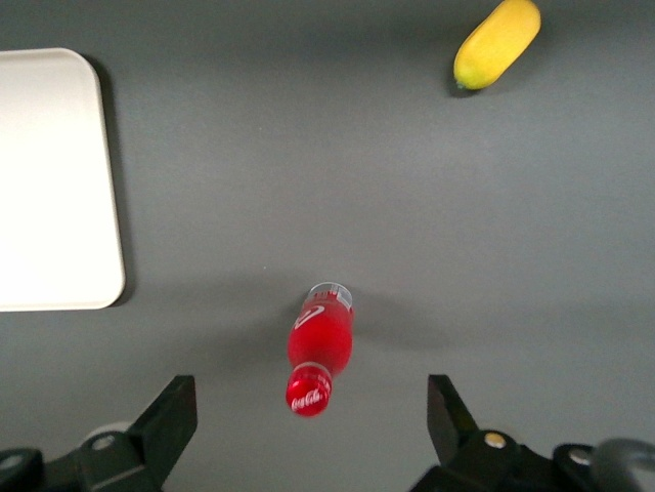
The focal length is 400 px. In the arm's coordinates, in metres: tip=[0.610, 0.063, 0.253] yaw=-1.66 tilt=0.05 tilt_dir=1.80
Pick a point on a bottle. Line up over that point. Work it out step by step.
Bottle: pixel (319, 361)
Spot straight below the gripper: (335, 261)
Gap right in the image ≈ -0.005 m
Gap up in the image ≈ -0.044 m
Image right, in the arm's axes = (cos(yaw), sin(yaw)) = (cos(-1.66), sin(-1.66)) = (-0.089, -0.996)
Image up, in the arm's axes = (-sin(yaw), cos(yaw)) = (0.996, -0.089)
Move = gap right * image right + gap up * image up = -0.005 * (-0.089, -0.996) + (-0.044) * (0.996, -0.089) = (-0.043, 0.009) m
Target = tip + move = (0.610, 0.063) + (-0.043, 0.009) = (0.567, 0.072) m
Distance to move = sqrt((-0.043)^2 + 0.009^2) = 0.044 m
Lined up before the move (within 0.02 m)? 0.044 >= 0.02, so no
